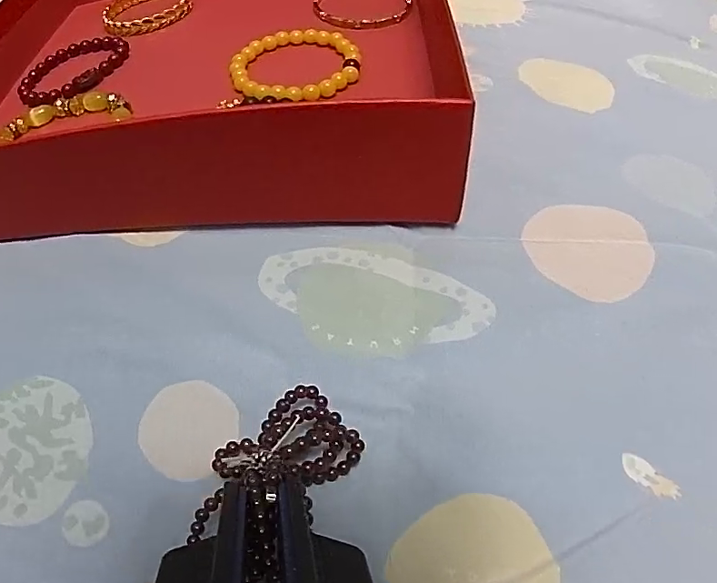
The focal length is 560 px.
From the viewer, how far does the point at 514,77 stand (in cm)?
24.8

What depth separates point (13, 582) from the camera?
0.121 meters

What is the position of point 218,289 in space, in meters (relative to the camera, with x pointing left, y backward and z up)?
(0.045, -0.179, 0.001)

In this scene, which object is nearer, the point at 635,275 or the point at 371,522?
the point at 371,522

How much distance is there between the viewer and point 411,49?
0.260 meters

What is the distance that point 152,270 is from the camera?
18.4 cm

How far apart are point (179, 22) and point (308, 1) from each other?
76mm

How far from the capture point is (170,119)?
0.153 metres

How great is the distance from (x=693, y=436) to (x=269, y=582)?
0.129 m

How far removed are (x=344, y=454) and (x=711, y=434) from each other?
113 mm

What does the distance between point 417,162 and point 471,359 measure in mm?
60

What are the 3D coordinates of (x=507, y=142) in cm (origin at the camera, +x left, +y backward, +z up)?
(-6.1, -21.8, 6.1)

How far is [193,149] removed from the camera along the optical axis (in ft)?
0.535

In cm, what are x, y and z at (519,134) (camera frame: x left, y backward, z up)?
(-6.8, -22.1, 6.5)

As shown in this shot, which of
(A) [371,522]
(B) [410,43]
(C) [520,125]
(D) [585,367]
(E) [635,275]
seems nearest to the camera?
(A) [371,522]

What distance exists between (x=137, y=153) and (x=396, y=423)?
0.367 feet

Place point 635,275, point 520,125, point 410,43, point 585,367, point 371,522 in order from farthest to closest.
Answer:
point 410,43, point 520,125, point 635,275, point 585,367, point 371,522

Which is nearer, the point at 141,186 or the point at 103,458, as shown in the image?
the point at 103,458

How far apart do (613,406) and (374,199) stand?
0.097m

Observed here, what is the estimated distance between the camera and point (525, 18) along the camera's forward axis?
28.6 cm

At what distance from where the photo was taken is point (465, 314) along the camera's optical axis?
0.559ft

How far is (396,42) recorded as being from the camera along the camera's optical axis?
0.872 feet
